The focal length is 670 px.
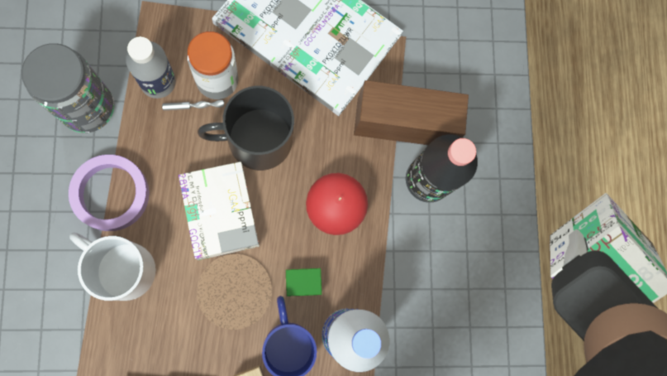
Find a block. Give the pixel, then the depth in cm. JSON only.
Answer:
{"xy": [409, 113], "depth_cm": 88.9}

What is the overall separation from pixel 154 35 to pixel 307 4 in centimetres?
22.5

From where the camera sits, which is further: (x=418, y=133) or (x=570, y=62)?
(x=570, y=62)

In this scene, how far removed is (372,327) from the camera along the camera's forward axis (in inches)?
29.36

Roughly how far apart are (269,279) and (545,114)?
4.229 feet

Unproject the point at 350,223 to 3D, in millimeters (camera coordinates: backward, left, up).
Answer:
(-875, -23, -46)

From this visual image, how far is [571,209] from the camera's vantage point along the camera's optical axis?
6.226ft

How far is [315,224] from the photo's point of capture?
89.0 cm

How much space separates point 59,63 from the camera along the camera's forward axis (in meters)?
0.794

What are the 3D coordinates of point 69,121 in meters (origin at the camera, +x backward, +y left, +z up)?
(-0.867, 0.345, 0.087)

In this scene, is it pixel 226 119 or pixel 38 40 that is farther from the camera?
pixel 38 40

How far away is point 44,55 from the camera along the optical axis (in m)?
0.795

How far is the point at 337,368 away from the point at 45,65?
53.6 cm

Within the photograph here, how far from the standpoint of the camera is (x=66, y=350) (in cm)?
88.3

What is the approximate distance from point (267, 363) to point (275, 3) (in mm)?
504

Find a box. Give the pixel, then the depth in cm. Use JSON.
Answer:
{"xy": [218, 210], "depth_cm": 89.1}

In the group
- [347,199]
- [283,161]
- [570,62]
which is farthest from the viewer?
[570,62]

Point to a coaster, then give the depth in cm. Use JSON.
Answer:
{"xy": [234, 291], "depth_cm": 90.7}

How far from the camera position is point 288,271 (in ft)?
2.919

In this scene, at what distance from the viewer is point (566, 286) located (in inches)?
18.35
